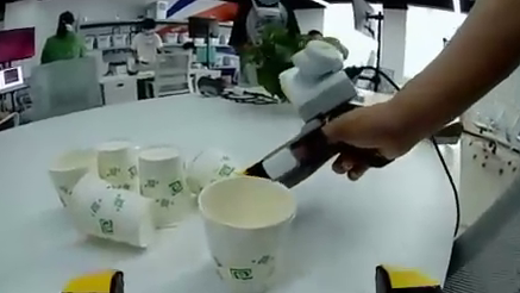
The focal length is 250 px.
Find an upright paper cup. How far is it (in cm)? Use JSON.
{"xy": [246, 230], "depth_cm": 15.5}
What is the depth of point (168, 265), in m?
0.23
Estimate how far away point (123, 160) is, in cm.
28.9
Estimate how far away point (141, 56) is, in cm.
365.5
